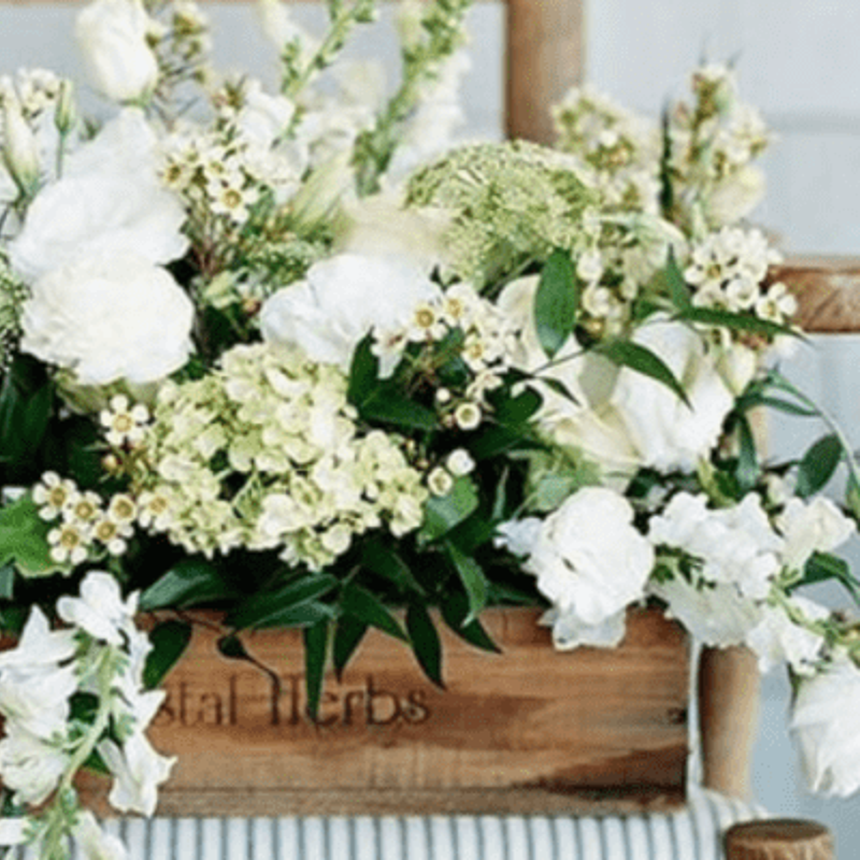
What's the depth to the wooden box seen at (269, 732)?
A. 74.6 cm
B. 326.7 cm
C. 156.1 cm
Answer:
C. 156.1 cm
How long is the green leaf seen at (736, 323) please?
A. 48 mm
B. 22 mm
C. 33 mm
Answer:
A. 48 mm
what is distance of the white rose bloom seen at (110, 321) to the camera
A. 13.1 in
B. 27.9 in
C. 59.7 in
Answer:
C. 59.7 in
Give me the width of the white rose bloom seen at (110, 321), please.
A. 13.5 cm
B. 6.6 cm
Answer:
B. 6.6 cm
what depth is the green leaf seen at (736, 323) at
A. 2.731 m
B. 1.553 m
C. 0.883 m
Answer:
B. 1.553 m
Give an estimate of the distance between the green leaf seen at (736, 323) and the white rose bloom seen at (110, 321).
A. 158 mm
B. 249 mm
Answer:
B. 249 mm
